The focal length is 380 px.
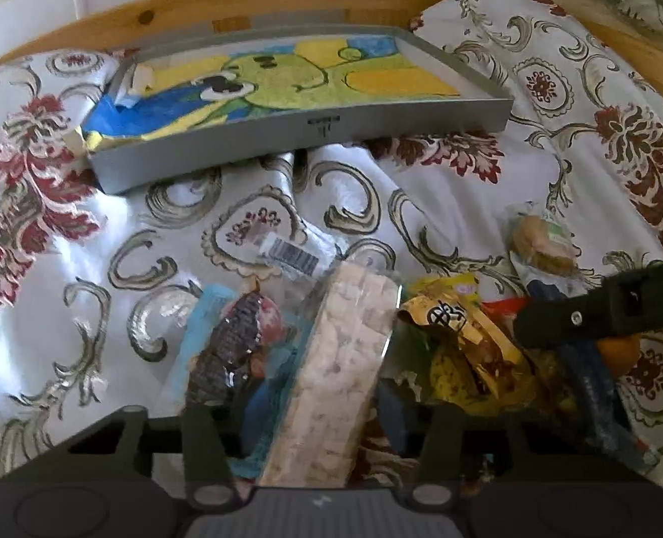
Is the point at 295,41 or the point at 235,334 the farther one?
the point at 295,41

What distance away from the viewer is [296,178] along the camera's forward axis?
0.269 metres

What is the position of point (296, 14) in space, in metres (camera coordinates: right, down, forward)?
(-0.044, -0.345, 0.415)

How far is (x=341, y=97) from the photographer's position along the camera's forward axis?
1.068 feet

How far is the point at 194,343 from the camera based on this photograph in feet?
0.554

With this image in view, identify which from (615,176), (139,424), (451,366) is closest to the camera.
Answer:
(139,424)

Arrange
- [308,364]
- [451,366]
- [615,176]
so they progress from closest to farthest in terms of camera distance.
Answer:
1. [308,364]
2. [451,366]
3. [615,176]

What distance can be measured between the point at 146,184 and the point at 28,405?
17.9 centimetres

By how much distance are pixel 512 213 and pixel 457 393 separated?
15.6cm

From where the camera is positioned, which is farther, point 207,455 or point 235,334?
point 235,334

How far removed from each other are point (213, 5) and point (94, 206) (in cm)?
32.3

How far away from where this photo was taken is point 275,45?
0.406 meters

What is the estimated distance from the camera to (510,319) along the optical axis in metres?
0.204

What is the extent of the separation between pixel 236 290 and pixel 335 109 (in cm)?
14.7

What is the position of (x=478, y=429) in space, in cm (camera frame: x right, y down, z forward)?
(3.8, 4.0, 8.3)

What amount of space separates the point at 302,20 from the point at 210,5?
126mm

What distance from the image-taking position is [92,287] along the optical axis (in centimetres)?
17.8

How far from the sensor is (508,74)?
1.081ft

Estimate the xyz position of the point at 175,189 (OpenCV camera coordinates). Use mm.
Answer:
(-117, -61, 258)

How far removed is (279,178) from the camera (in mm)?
249

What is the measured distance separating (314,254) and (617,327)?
151 mm

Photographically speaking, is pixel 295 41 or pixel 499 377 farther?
pixel 295 41

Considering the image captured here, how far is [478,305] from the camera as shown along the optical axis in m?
0.215
